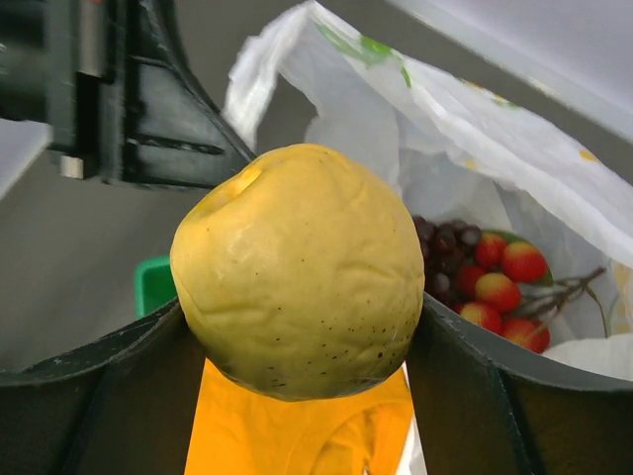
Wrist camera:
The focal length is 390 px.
Query: Sliding the camera sideways to centre the plastic bag at (539, 183), which way should it move, right or left?
Result: Right.
Query: The plastic bag at (539, 183) sits toward which compass direction, west or east, if this photo was taken with the camera level and looking north?
Result: East.
